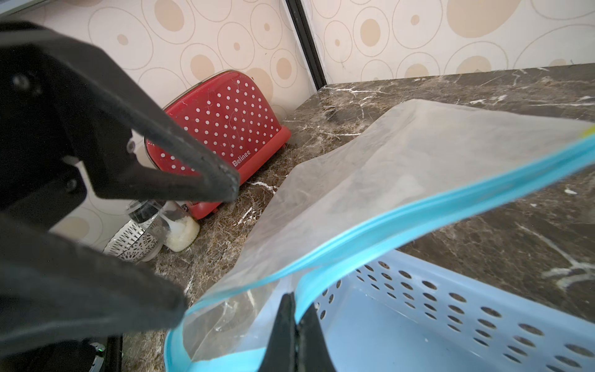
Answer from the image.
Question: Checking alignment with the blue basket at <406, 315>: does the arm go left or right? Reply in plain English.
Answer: Confirmed: right.

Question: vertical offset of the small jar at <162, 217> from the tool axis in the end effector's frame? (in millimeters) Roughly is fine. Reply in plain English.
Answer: Move the gripper 120mm down.

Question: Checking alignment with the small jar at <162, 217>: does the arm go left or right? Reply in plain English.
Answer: Confirmed: left.

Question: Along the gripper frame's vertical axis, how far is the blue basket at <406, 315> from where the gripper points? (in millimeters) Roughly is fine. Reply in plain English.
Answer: You need 89mm down.

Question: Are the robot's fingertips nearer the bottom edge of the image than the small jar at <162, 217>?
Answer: Yes.

